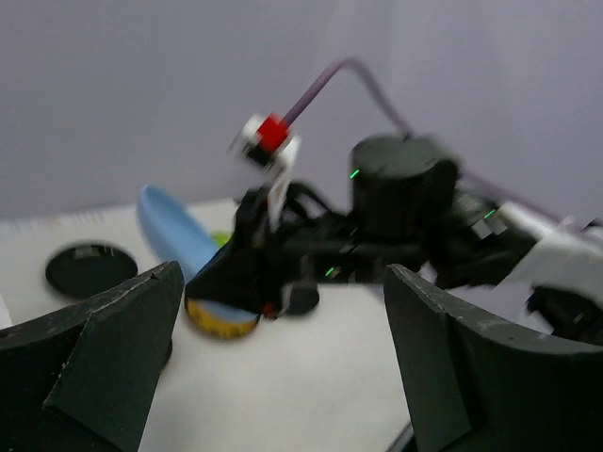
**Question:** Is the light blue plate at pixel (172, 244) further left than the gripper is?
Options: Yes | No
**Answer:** Yes

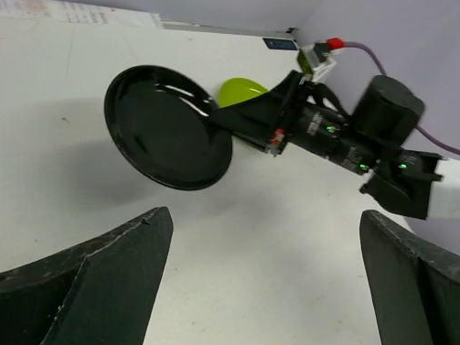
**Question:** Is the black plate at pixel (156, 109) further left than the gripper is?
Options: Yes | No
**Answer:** Yes

